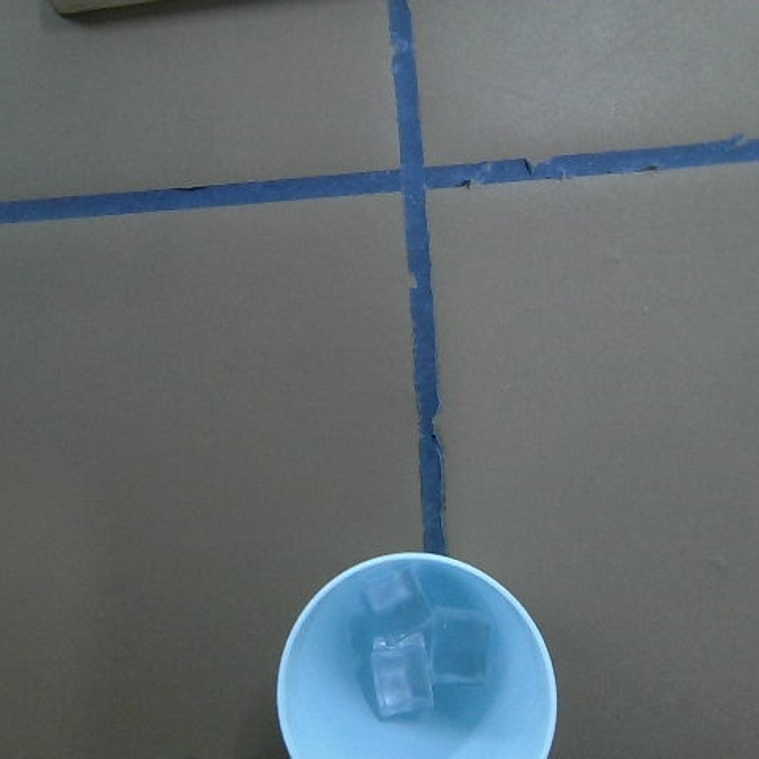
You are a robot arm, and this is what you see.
(1) Hey, how wide's the ice at pixel (402, 683) in m?
Solution: 0.022 m
